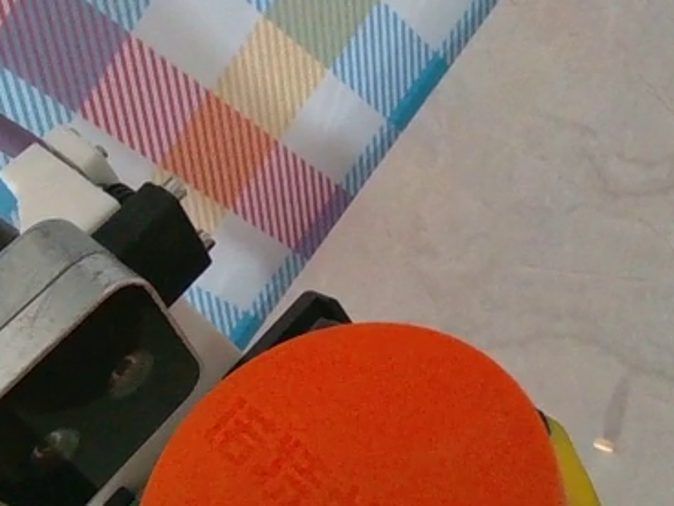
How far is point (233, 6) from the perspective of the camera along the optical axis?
0.682m

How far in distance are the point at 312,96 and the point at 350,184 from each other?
108mm

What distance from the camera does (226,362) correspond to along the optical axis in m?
0.176

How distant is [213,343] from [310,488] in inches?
3.90

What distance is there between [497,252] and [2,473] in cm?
46.3

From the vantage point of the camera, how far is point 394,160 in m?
0.708

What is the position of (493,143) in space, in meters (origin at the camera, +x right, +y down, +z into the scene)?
(0.132, -0.091, 0.607)

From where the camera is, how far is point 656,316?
41.5 centimetres

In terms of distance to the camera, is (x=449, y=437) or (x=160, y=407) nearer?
(x=449, y=437)

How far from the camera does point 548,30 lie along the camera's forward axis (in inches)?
24.73

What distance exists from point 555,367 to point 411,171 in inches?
11.02

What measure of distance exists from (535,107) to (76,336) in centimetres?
53.6

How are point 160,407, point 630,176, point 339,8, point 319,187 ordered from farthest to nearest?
1. point 319,187
2. point 339,8
3. point 630,176
4. point 160,407

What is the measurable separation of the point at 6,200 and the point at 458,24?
488 mm

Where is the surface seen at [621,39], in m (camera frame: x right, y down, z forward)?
(0.218, -0.163, 0.554)

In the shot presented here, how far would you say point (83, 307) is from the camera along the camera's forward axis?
111 mm

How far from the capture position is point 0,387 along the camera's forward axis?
0.105 meters

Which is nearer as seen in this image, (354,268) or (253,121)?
(354,268)

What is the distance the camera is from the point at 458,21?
77.6 cm

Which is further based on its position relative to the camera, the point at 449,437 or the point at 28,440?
the point at 28,440

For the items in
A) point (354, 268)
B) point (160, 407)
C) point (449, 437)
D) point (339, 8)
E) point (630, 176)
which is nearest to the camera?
point (449, 437)

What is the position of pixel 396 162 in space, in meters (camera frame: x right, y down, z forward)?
(0.058, -0.087, 0.703)

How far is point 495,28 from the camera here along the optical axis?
692 millimetres
